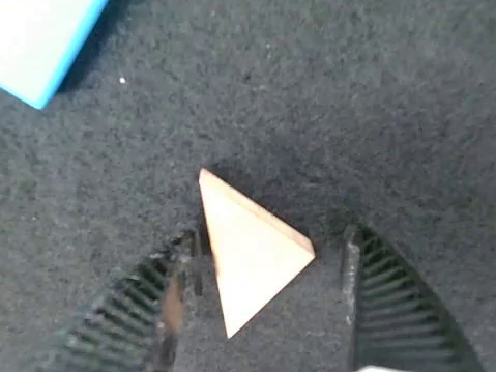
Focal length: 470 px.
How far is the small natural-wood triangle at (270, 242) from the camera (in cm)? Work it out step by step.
Actual span ≈ 2.5 cm
Edges: (212, 254), (305, 236)
Span in the image = sqrt((305 - 212)^2 + (254 - 236)^2) = 95 px
Distance from the camera = focal length * actual span / span in the image = 470 * 2.5 / 95 = 12.4 cm
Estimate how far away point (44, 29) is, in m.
0.094
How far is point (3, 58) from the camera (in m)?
0.097
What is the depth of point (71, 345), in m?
0.088
